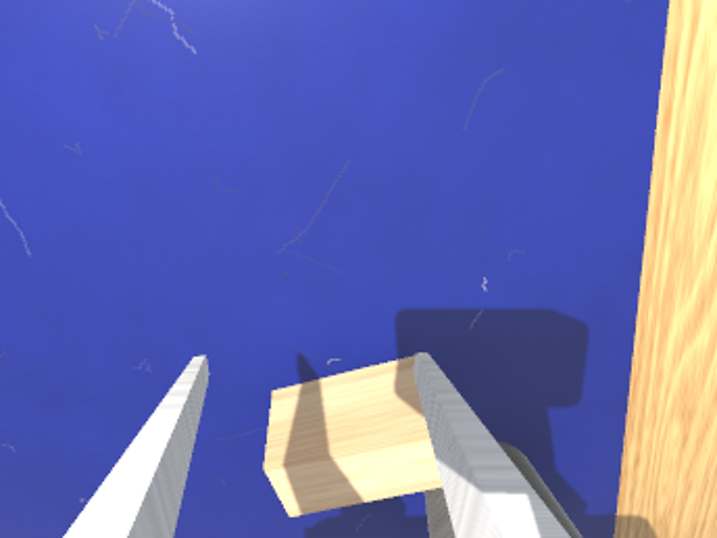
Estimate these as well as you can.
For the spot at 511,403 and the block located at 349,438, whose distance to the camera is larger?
The spot at 511,403.
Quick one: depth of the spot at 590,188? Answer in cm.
15cm.
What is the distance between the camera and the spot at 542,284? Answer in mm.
162mm.
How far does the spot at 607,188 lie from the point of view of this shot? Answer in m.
0.15m.
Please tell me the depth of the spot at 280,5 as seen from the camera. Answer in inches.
5in.
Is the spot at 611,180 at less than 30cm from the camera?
Yep.
